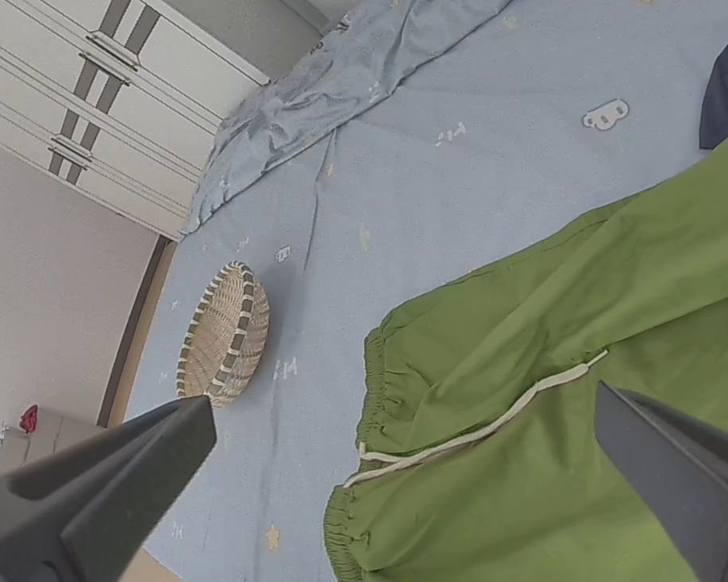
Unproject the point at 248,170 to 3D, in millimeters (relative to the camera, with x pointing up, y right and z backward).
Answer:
(319, -319, -1070)

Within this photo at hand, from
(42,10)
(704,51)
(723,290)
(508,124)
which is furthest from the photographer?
(42,10)

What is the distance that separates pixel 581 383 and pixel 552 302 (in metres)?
0.07

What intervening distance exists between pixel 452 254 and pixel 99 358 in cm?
338.3

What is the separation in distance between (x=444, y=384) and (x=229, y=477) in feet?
1.54

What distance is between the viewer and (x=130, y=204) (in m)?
2.22

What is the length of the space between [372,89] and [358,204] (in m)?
0.27

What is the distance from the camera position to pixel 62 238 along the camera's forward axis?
109.79 inches

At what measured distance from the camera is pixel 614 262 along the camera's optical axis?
252mm

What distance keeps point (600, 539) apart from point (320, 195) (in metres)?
0.68

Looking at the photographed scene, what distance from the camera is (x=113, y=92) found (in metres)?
1.46

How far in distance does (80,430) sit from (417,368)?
3336 mm

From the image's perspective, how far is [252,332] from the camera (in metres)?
0.64

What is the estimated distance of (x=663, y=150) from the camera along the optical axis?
312 millimetres

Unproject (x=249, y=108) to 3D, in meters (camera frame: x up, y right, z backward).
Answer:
(0.611, -0.404, -1.295)

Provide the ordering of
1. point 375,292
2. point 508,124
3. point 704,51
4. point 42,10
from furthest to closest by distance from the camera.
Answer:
point 42,10 → point 375,292 → point 508,124 → point 704,51

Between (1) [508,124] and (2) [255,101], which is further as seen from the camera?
(2) [255,101]

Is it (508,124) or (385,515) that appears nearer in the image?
(385,515)

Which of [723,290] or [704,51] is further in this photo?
[704,51]

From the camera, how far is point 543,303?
295 millimetres

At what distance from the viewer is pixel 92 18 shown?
113.4 centimetres

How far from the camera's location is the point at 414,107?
64.7 cm

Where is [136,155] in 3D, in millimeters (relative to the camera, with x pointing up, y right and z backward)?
(621, -1144, -1826)
